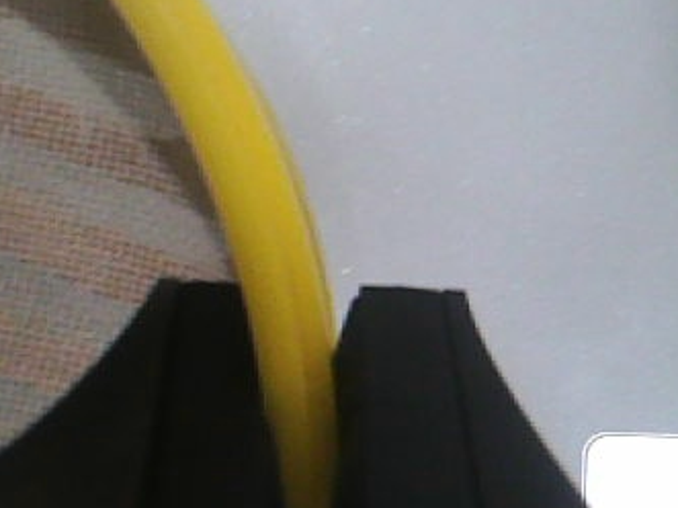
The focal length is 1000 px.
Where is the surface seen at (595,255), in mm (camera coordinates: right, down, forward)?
(48, 0, 192)

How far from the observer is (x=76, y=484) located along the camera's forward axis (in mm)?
79

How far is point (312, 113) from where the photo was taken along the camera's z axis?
0.613ft

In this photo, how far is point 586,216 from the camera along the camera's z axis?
19.2 centimetres

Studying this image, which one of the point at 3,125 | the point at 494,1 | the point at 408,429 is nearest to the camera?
the point at 408,429

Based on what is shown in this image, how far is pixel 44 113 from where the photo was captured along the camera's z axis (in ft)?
0.51

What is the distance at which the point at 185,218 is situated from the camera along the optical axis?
158 millimetres

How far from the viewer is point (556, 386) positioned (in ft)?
0.64

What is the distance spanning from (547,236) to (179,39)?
0.11 meters

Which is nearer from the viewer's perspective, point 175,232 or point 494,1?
point 175,232

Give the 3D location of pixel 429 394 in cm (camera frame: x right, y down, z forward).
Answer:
(0.8, 1.3, 9.6)

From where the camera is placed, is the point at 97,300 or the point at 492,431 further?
the point at 97,300

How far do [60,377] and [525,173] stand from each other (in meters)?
0.09

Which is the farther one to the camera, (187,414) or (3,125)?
(3,125)

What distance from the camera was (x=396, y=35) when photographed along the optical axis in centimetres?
18.6

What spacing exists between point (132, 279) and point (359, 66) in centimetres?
6.0

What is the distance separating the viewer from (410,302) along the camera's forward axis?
112 millimetres

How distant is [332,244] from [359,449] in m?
0.10

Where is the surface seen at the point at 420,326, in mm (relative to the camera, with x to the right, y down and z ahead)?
(9, 8, 108)

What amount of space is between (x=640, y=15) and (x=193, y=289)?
0.383 ft

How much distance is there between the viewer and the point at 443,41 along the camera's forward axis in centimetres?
18.7

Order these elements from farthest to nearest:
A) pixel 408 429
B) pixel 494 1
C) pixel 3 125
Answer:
pixel 494 1 → pixel 3 125 → pixel 408 429
